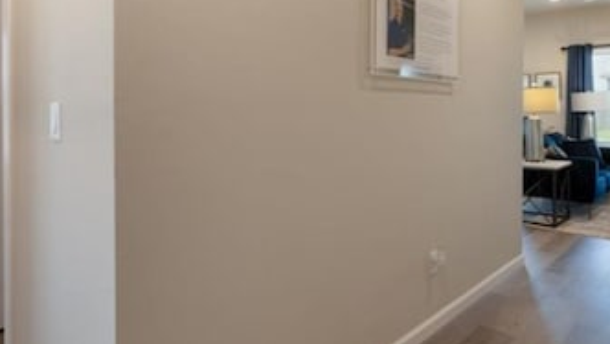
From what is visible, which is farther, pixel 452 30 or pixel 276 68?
pixel 452 30

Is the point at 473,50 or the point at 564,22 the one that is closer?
the point at 473,50

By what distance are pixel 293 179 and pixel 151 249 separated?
0.60 m

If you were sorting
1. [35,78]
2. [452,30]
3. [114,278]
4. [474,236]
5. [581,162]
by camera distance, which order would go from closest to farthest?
[114,278] < [35,78] < [452,30] < [474,236] < [581,162]

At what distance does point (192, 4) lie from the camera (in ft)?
4.49

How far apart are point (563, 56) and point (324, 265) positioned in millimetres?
7550

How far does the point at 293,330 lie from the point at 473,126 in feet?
5.79

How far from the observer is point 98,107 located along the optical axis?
130 cm

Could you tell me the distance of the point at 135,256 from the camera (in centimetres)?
133

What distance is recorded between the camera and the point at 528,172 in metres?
5.82

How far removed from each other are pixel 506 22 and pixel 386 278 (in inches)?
79.6

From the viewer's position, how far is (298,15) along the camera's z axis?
173 centimetres

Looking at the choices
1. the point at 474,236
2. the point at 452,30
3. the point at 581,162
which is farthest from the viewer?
the point at 581,162

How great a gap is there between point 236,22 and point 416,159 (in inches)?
51.5

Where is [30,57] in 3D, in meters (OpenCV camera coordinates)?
(-0.99, -0.41, 1.64)

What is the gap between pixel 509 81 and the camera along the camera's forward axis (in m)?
3.44

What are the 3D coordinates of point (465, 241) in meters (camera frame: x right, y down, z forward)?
(0.92, 0.38, 3.01)

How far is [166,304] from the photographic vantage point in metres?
1.42

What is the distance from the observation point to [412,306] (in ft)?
8.41

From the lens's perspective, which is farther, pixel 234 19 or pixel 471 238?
pixel 471 238

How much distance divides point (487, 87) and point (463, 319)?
1.38 metres

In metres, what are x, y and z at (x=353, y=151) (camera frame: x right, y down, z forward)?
(0.20, -0.09, 2.07)

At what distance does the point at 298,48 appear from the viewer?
1741 mm
